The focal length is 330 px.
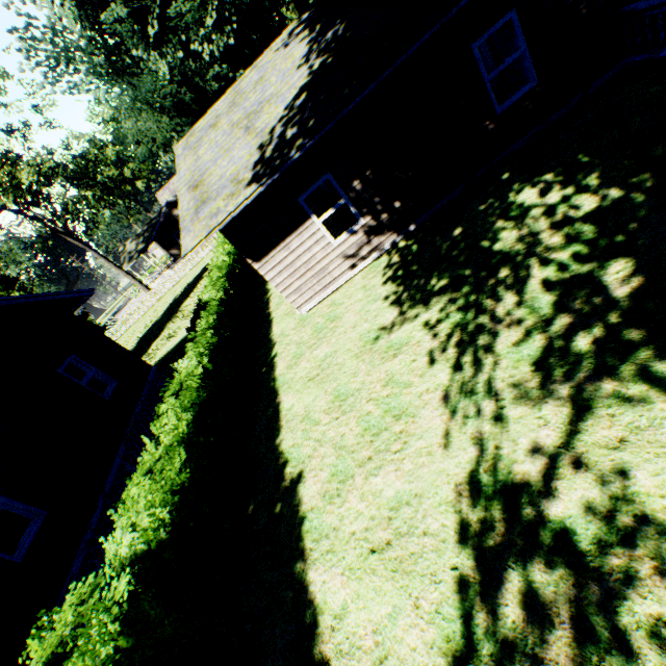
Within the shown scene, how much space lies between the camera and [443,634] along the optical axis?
3.29m

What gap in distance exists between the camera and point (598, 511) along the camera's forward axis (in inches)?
124

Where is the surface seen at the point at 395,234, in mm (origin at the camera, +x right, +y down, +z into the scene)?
(1758, -2745, 9297)

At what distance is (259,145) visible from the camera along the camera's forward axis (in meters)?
7.88

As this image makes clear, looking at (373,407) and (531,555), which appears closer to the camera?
(531,555)

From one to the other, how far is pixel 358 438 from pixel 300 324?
505 cm

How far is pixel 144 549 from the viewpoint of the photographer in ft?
14.8

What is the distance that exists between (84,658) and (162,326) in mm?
24218

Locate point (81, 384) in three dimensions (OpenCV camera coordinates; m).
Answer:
(-7.58, 1.55, 10.04)

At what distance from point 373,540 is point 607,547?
8.17 ft

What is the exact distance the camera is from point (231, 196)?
7516 mm

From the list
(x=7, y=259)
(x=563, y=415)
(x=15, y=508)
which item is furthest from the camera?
(x=7, y=259)

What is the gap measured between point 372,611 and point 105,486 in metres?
7.67

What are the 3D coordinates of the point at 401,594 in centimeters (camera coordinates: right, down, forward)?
(77, 294, 374)

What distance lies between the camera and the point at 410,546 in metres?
4.00

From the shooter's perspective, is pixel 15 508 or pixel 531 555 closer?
pixel 531 555

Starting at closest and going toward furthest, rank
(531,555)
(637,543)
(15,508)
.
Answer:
(637,543) < (531,555) < (15,508)

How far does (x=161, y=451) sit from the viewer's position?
20.4 ft

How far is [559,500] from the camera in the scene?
3400mm

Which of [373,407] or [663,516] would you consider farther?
[373,407]

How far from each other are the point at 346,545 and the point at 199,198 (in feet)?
27.3

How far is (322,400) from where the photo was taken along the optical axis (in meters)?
6.95

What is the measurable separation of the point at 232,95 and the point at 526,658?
14.0m
